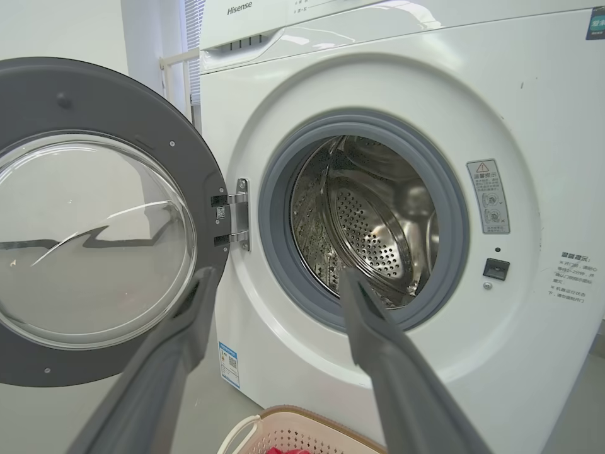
> depth from camera for pixel (379, 157)
Measure in cm. Number only.
71.1
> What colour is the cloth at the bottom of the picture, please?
The cloth is red.
> Any idea how far pixel (379, 157) is from the drum located at (370, 221), in cm? Number only.
16.0
> How far away does the drum located at (370, 221) sit from the point where this was shot, in cm? Number only.
78.9
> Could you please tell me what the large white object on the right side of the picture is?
It is a front-loading washing machine.
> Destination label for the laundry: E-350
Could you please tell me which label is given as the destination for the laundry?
The destination label for the laundry is E-350.
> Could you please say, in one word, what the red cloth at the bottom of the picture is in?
Basket
